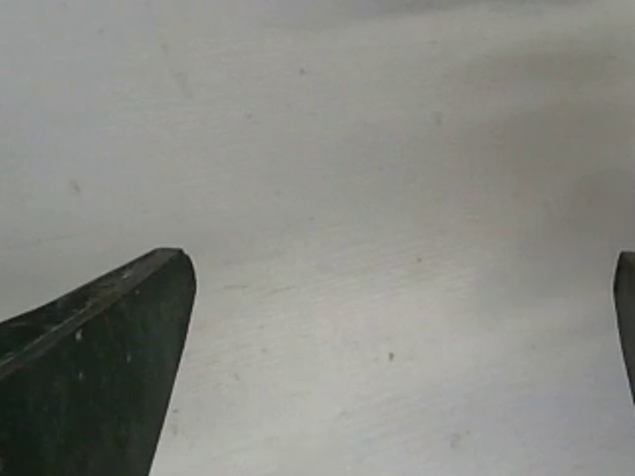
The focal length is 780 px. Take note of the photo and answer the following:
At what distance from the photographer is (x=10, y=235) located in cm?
32.3

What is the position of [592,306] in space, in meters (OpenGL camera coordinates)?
(0.134, -0.034, -0.368)

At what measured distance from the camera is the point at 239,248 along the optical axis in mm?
340

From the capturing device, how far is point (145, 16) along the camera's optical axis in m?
0.358

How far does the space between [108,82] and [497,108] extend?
184mm

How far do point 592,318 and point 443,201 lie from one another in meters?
0.092

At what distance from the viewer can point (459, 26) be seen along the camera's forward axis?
39.3 cm

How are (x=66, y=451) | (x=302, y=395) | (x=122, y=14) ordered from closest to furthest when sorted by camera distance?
(x=66, y=451)
(x=302, y=395)
(x=122, y=14)

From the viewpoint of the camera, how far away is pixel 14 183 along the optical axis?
0.328m

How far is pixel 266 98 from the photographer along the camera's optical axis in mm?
360

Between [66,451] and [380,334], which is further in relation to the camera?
[380,334]

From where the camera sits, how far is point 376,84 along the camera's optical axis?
0.374 metres

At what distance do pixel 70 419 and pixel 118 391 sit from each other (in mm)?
15

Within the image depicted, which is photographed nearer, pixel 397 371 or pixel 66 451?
pixel 66 451

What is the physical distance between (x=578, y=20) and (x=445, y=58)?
88mm

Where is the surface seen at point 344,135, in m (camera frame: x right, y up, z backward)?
(0.013, 0.048, -0.363)

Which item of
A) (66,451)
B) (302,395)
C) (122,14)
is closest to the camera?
(66,451)

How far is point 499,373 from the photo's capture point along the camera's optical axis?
1.147 ft

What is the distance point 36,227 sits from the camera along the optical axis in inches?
12.82

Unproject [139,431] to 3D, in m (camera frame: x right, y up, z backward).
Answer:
(-0.028, -0.031, -0.134)

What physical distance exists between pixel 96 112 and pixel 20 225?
0.056m

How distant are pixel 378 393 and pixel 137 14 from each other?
0.651ft
